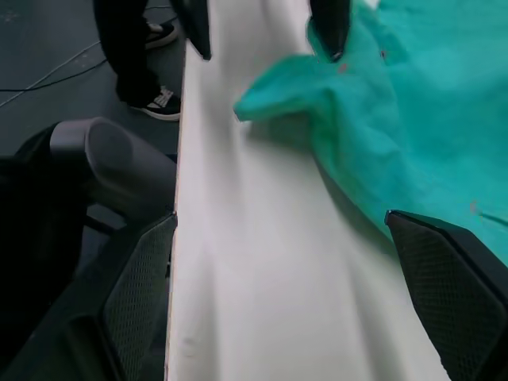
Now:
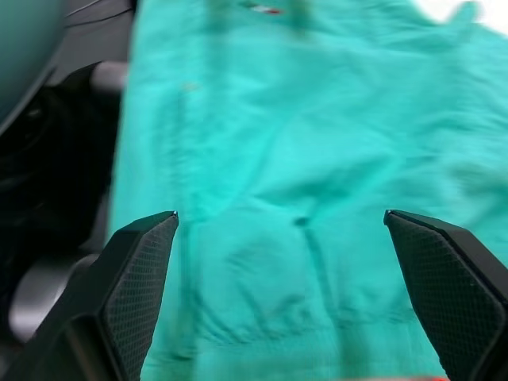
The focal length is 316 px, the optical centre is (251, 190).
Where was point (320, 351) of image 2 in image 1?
out of view
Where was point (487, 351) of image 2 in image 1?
on the gripper
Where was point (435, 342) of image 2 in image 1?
on the gripper
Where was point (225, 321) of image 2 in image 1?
out of view
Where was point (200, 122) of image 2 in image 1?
moved
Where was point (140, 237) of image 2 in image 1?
on the gripper
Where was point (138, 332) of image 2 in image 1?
on the gripper
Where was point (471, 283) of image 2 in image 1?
on the gripper
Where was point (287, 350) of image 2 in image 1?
out of view
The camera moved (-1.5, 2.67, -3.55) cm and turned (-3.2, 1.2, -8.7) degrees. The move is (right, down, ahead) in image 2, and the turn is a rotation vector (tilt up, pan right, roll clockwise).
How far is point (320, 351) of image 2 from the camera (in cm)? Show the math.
In image 1: out of view, so can't triangulate
Depth by eye ≈ 15.2 cm
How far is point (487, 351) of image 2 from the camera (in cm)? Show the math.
In image 1: it moves with the camera, so can't triangulate
Depth by eye ≈ 6.0 cm
